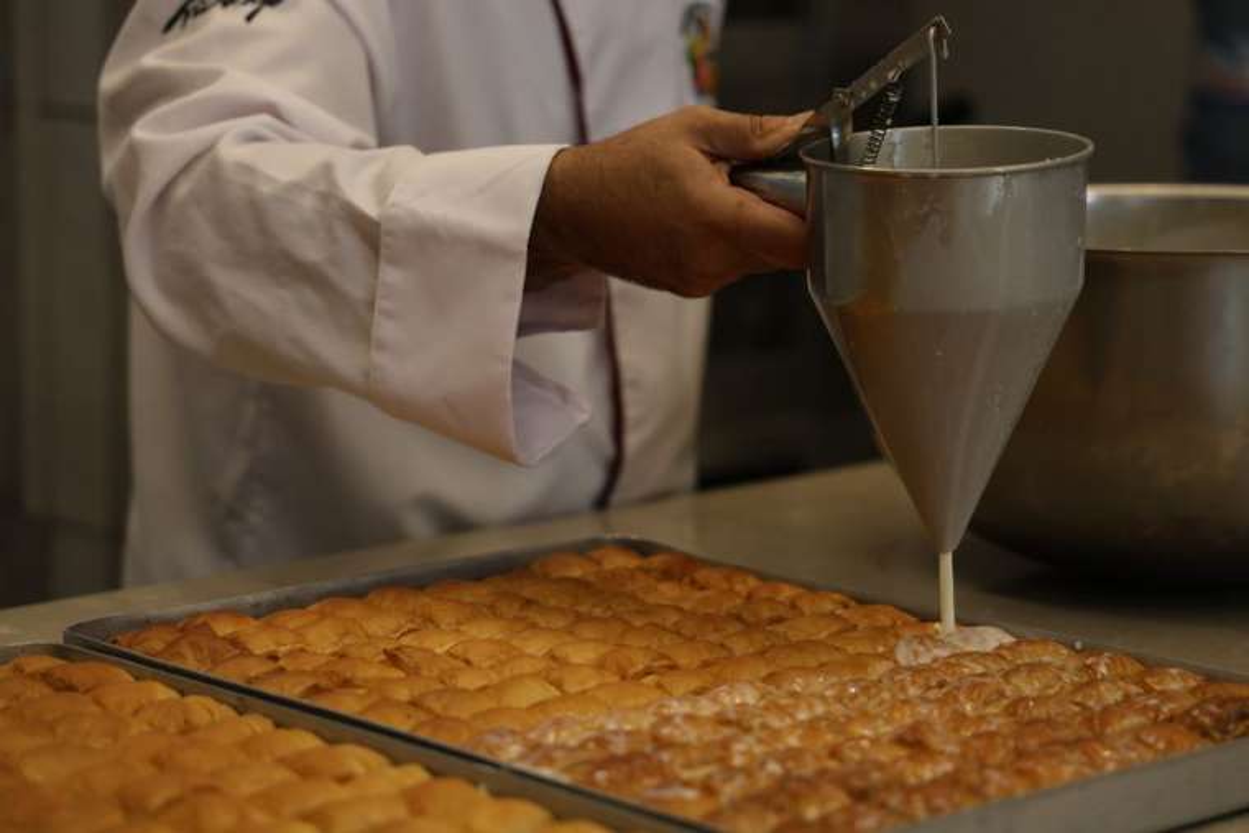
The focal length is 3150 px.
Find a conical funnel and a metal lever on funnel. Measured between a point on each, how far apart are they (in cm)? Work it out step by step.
Conical funnel: pixel (947, 291), depth ≈ 162.2 cm
Metal lever on funnel: pixel (837, 120), depth ≈ 168.4 cm
Gap in the image plane ≈ 10.8 cm
Depth gap = 168.4 − 162.2 = 6.2 cm
Total distance = √(gap in the image plane² + depth gap²) = √(10.8² + 6.2²) = 12.5 cm
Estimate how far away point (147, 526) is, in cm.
223.0
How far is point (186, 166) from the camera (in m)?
1.936
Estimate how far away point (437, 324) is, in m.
1.871
